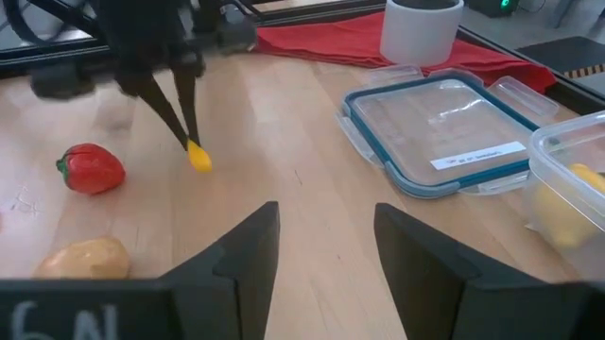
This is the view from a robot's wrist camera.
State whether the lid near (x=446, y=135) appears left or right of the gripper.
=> right
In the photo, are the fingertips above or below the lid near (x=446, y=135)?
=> below
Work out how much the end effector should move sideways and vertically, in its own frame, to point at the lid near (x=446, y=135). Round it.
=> right 14 cm; down 2 cm
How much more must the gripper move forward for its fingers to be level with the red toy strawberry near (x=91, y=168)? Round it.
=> 15 cm
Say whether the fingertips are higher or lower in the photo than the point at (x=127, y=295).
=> higher
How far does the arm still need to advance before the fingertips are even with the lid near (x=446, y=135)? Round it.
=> 21 cm
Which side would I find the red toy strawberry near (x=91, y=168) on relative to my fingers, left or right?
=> left
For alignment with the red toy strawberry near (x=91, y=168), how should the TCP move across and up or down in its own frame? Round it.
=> left 19 cm; down 4 cm
